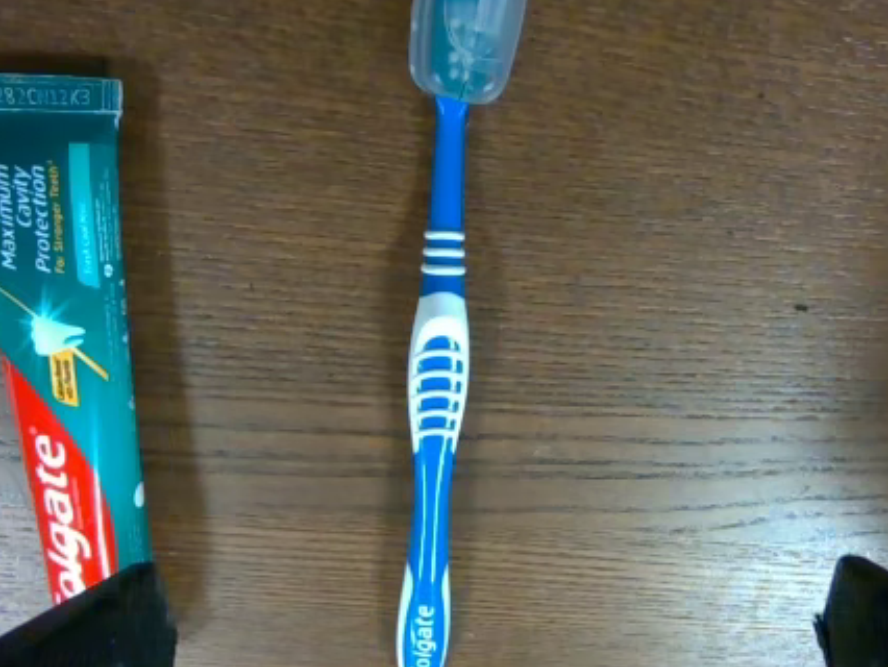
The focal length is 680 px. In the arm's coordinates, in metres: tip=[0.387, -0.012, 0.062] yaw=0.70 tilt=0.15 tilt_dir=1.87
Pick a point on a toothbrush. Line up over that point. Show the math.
Toothbrush: pixel (482, 55)
Where the gripper would land: (484, 406)
Offset right in the image ~ -0.001 m
Offset up in the image ~ 0.075 m
Image right, in the arm's axes = (cos(yaw), sin(yaw)) = (cos(0.70), sin(0.70)) = (0.765, 0.644)
Image up, in the arm's axes = (-sin(yaw), cos(yaw)) = (-0.644, 0.765)
Move = offset right * image right + offset up * image up = -0.001 * (0.765, 0.644) + 0.075 * (-0.644, 0.765) = (-0.049, 0.057) m
New position = tip + move = (0.387, -0.012) + (-0.049, 0.057) = (0.338, 0.045) m
Distance to move = sqrt((-0.049)**2 + 0.057**2) = 0.075 m
Lined up before the move (within 0.02 m)? 0.075 >= 0.02, so no
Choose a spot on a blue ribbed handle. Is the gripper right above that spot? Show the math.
Blue ribbed handle: pixel (440, 342)
Where the gripper would land: (484, 406)
Offset right in the image ~ -0.009 m
Offset up in the image ~ 0.020 m
Image right, in the arm's axes = (cos(yaw), sin(yaw)) = (cos(0.70), sin(0.70)) = (0.765, 0.644)
Image up, in the arm's axes = (-sin(yaw), cos(yaw)) = (-0.644, 0.765)
Move = offset right * image right + offset up * image up = -0.009 * (0.765, 0.644) + 0.020 * (-0.644, 0.765) = (-0.020, 0.010) m
New position = tip + move = (0.387, -0.012) + (-0.020, 0.010) = (0.367, -0.002) m
Distance to move = sqrt((-0.020)**2 + 0.010**2) = 0.022 m
Lined up (within 0.02 m)? 0.022 >= 0.02, so no
